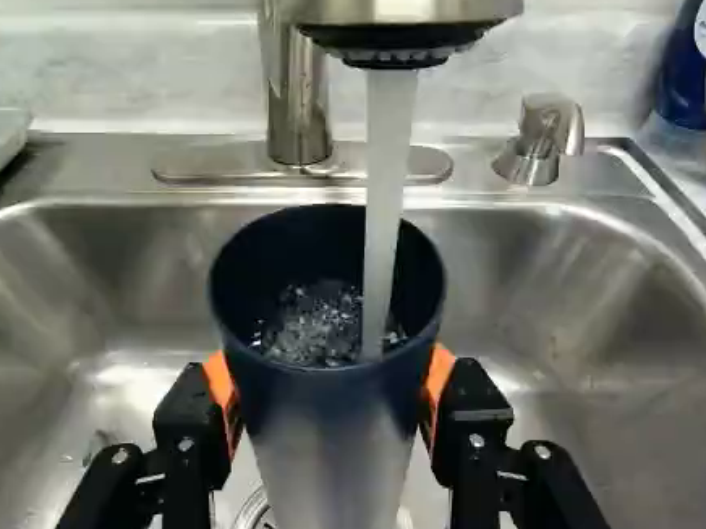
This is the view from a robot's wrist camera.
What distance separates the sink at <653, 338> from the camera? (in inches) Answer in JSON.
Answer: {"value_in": 11.4}
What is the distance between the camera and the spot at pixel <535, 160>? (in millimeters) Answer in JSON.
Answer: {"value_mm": 328}
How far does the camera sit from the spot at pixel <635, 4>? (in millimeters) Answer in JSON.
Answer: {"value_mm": 360}
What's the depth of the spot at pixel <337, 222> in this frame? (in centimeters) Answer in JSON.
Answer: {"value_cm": 13.7}
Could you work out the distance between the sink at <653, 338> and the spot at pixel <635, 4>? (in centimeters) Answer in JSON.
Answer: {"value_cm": 29.6}
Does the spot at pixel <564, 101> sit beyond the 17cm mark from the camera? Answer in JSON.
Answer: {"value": true}
